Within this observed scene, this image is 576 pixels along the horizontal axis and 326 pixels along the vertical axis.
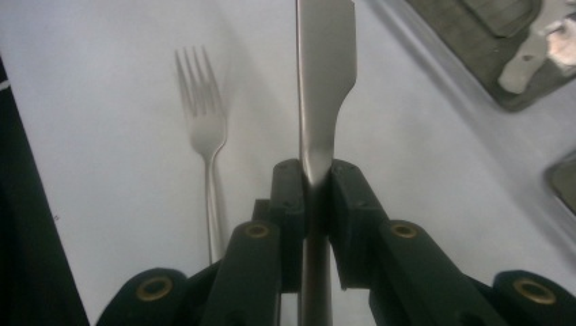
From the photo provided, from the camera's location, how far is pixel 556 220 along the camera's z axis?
164 mm

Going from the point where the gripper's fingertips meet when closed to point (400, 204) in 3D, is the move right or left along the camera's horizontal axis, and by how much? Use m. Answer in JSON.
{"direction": "right", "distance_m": 0.056}

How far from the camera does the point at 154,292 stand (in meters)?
0.054

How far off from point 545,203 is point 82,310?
10.54 inches

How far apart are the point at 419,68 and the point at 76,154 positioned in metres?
0.226

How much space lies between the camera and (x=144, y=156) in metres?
0.184

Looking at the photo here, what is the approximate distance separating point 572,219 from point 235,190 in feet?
0.625

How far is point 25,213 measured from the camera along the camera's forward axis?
0.603 feet

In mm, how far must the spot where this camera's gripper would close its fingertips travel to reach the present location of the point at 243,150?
80

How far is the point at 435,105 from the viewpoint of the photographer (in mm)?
184

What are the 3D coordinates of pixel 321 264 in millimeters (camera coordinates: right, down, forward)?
(10, 30, 87)

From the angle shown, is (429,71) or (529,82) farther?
(429,71)

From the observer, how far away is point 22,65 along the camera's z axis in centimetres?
20.4

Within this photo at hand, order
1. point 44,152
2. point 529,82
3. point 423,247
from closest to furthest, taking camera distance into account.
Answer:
point 423,247
point 529,82
point 44,152

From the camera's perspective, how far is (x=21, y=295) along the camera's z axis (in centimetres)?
17.0

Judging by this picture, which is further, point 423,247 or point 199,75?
point 199,75

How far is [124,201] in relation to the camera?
177 mm

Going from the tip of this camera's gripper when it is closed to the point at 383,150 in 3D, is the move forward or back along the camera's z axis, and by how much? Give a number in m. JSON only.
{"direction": "forward", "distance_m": 0.066}

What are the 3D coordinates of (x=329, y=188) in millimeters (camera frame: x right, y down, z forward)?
(12, 7, 82)

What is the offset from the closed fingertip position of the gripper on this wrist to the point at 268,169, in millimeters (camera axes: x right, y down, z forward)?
(-21, -3, 66)

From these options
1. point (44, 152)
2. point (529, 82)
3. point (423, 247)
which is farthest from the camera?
point (44, 152)

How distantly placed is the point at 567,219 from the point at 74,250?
28.2 centimetres

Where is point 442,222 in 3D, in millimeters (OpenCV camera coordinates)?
(88, 33, 167)

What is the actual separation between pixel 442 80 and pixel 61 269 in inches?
10.11

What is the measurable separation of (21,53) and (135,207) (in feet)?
0.473

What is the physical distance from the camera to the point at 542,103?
18.1cm
